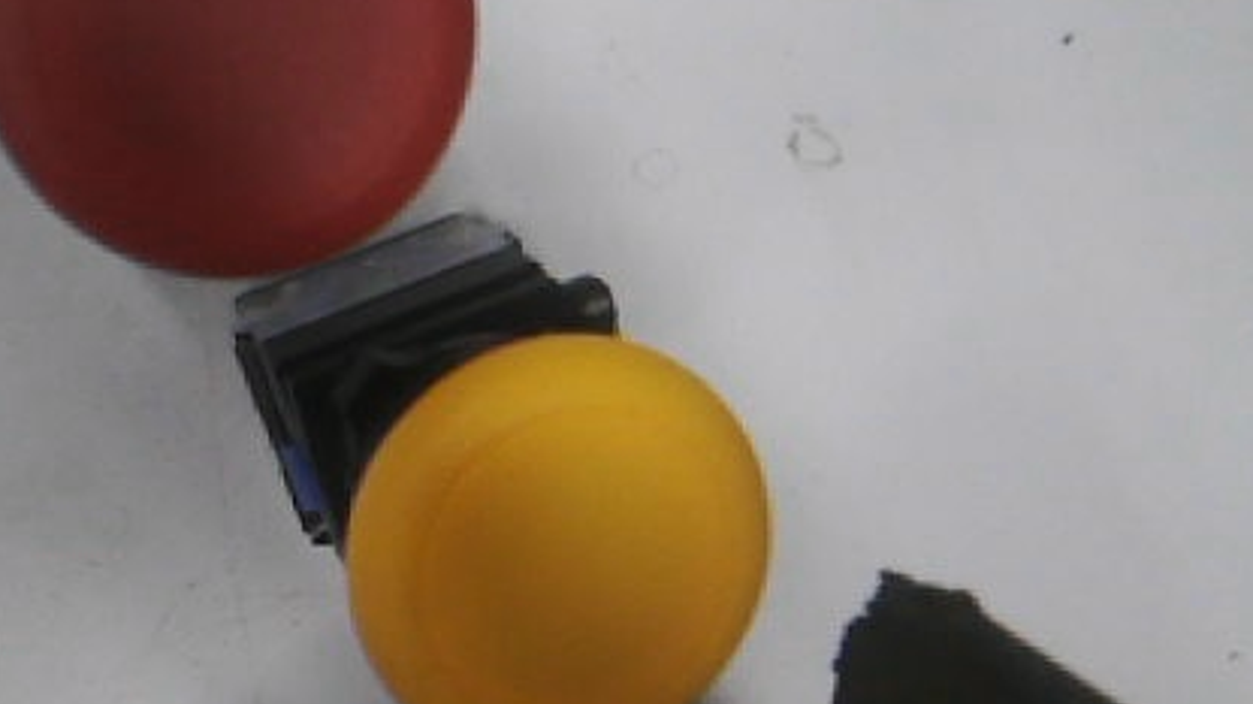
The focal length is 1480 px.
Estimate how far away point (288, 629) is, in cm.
20.3
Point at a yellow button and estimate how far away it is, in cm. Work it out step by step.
Pixel: (560, 521)
Edges: (348, 548), (768, 548)
Span in pixels = 768 - 348 = 420 px
True span ≈ 3.8 cm
Depth = focal length * true span / span in pixels = 1480 * 3.8 / 420 = 13.4 cm
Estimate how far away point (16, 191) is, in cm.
18.2
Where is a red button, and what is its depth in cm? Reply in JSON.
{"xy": [224, 13], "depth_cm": 10.8}
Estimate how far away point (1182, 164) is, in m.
0.221
